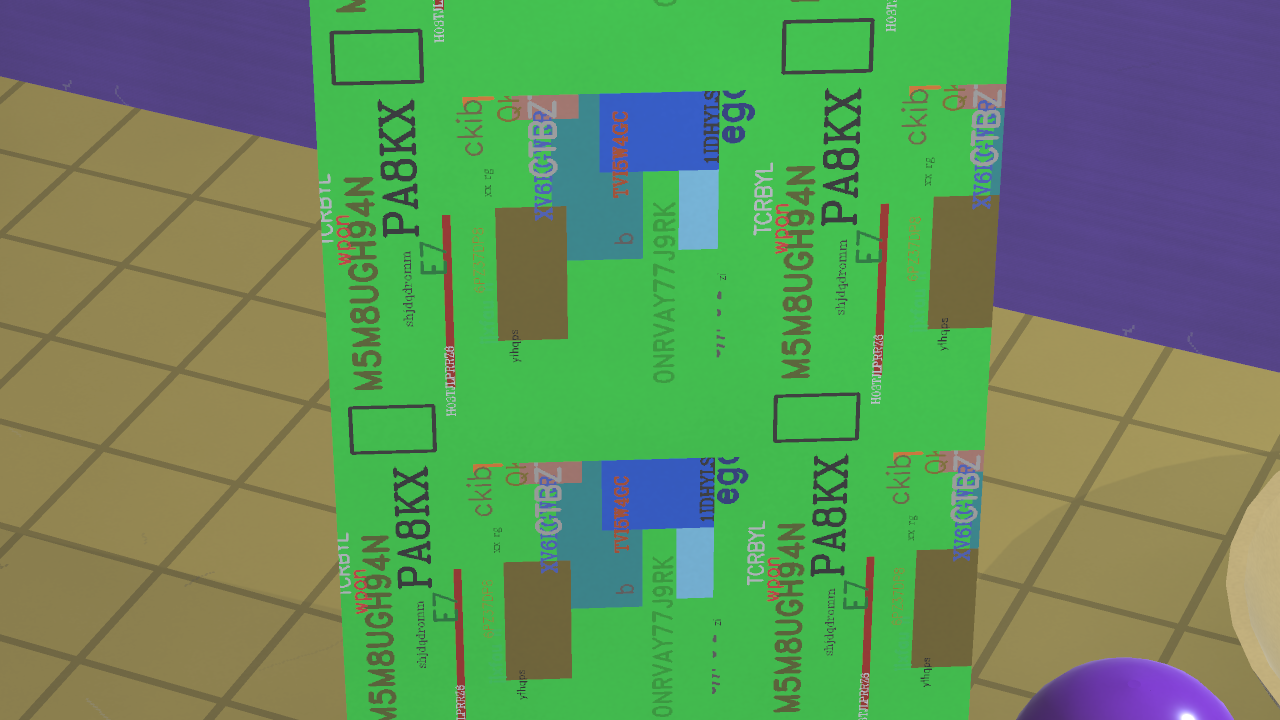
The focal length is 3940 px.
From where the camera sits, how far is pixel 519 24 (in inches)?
20.30

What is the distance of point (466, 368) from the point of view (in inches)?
21.46

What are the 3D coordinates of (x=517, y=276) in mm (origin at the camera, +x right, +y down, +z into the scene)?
(-17, -11, 537)

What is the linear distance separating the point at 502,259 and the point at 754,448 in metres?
0.048

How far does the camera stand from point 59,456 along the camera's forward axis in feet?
2.404

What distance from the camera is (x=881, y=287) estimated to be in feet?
1.775

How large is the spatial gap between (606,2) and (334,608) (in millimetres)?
207

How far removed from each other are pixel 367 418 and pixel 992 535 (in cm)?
19.4

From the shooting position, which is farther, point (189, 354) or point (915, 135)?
point (189, 354)

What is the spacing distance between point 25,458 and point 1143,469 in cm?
20.8

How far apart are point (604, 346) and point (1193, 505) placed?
8.16 inches

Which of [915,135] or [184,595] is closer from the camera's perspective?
[915,135]

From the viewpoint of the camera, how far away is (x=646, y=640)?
573 mm

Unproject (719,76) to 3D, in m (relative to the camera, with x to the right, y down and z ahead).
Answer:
(0.011, -0.038, 0.521)

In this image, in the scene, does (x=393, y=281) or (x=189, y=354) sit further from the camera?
(x=189, y=354)

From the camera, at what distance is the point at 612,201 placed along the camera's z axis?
1.743 ft

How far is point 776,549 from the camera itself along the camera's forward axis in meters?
0.565

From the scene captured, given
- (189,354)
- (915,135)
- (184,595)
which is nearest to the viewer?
(915,135)

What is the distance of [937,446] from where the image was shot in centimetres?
55.6

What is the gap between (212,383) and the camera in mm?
753

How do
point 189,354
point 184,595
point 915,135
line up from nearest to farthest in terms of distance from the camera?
point 915,135, point 184,595, point 189,354

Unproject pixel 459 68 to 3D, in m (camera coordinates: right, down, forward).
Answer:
(-0.024, -0.038, 0.519)

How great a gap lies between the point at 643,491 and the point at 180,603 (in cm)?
16.1
